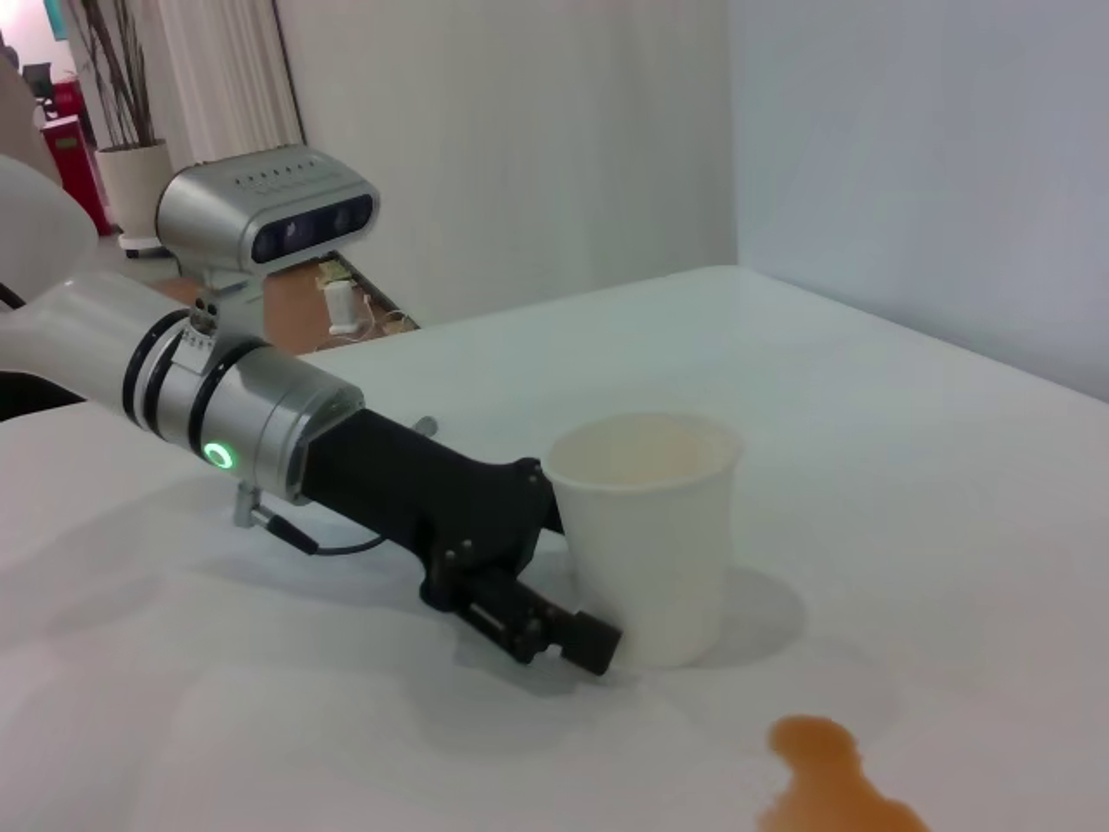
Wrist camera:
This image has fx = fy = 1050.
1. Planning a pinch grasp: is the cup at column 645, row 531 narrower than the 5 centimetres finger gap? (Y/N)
N
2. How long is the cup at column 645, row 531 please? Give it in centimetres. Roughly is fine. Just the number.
10
